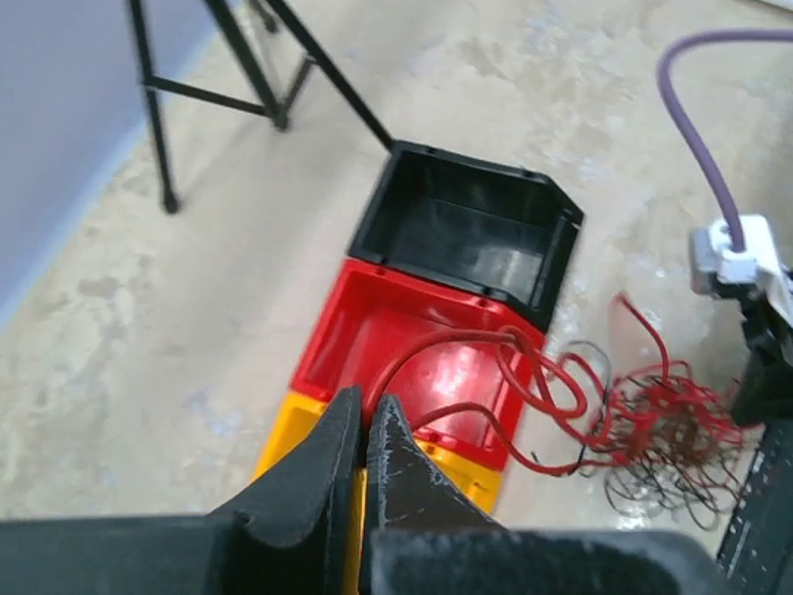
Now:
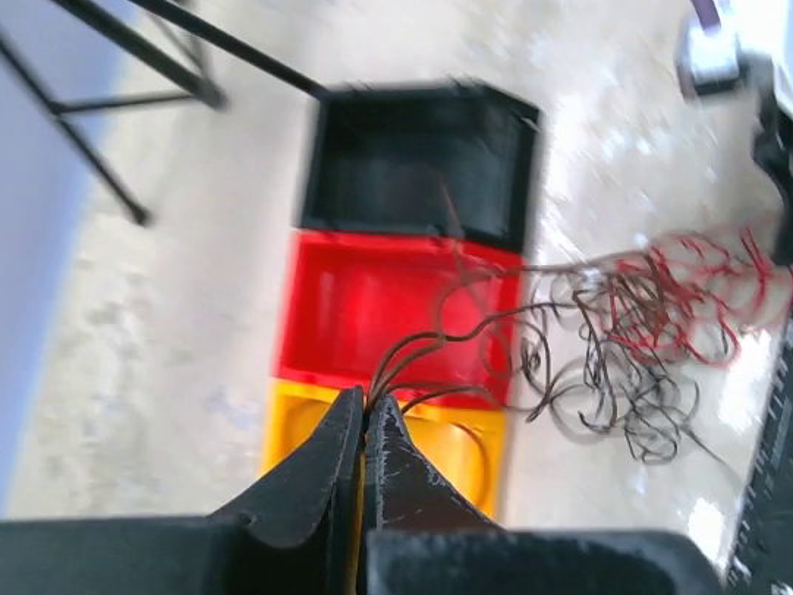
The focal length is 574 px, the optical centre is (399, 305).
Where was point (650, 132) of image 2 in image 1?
[667, 263]
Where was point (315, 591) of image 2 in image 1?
on the gripper
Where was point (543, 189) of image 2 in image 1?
[570, 283]
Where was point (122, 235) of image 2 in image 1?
[142, 215]
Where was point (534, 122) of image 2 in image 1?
[577, 223]
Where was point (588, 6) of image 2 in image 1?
[635, 148]
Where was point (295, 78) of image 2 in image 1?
[373, 125]
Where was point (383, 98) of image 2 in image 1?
[457, 166]
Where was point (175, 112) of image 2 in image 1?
[237, 120]
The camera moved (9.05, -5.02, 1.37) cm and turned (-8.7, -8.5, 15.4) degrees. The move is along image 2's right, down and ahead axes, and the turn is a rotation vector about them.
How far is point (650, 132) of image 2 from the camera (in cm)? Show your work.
Same point in image 1: (667, 263)
Lens distortion: small
Without the rotation = (667, 263) rotated by (8.7, 8.5, -15.4) degrees = (754, 75)
Shift in x = 754 - 650 = 104 px
Pixels from centre = 754 - 399 = 355 px
Depth = (focal length * move right - pixels from centre * move ahead) / shift = (574 * 9.05 - 355 * 1.37) / 104 = (5194.7 - 486.35) / 104 = 4708.35 / 104 = 45.3 cm
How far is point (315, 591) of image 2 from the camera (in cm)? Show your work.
Same point in image 1: it moves with the camera, so can't triangulate
Depth by eye: about 5.0 cm
